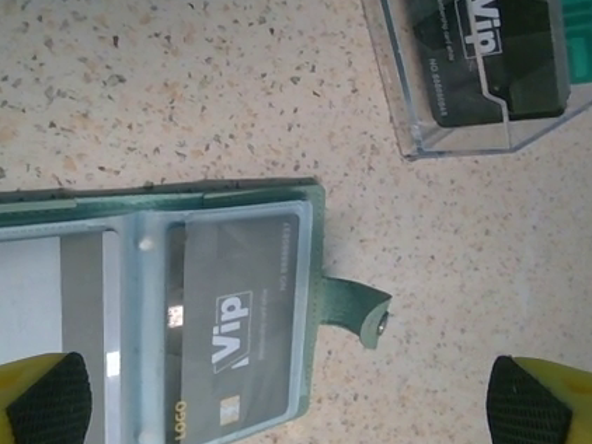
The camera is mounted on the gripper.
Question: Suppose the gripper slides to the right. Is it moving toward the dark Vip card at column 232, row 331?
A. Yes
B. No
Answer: B

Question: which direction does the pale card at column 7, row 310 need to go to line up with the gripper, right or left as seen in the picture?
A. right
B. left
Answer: A

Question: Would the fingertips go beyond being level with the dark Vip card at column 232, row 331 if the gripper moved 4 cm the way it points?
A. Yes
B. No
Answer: B

